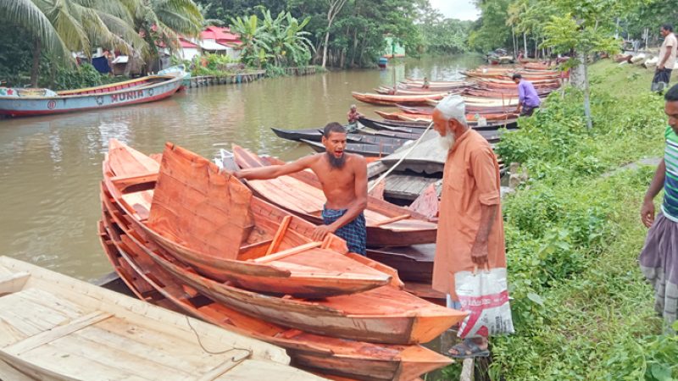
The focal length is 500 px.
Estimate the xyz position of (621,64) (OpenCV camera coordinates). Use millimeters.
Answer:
(10511, -4681, 18688)

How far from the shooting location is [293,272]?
131 inches

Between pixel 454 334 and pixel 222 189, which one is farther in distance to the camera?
pixel 222 189

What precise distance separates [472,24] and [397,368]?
7039 centimetres

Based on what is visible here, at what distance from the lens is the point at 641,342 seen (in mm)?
2939

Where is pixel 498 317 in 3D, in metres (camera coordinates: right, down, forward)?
(1.05, 0.83, 3.29)

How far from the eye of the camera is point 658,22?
1431 cm

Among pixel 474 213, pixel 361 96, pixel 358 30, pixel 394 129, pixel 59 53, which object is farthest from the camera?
pixel 358 30

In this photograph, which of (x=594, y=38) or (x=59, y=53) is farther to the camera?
(x=59, y=53)

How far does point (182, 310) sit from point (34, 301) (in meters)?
1.13

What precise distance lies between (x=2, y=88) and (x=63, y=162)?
7.73 meters

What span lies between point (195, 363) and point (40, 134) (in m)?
16.1

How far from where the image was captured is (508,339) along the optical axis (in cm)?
354

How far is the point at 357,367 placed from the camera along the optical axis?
3.22 metres

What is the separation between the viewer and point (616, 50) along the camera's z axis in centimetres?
933

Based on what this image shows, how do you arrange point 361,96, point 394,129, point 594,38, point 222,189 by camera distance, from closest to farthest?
point 222,189 < point 594,38 < point 394,129 < point 361,96

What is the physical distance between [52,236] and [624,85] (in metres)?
14.5

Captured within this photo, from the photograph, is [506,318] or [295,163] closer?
[506,318]

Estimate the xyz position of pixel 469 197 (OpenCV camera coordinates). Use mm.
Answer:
(845, 47, 3244)

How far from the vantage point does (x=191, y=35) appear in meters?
27.7

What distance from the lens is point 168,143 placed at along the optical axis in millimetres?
4715

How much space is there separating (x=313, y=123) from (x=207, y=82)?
47.4ft

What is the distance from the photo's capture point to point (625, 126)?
8.85 meters
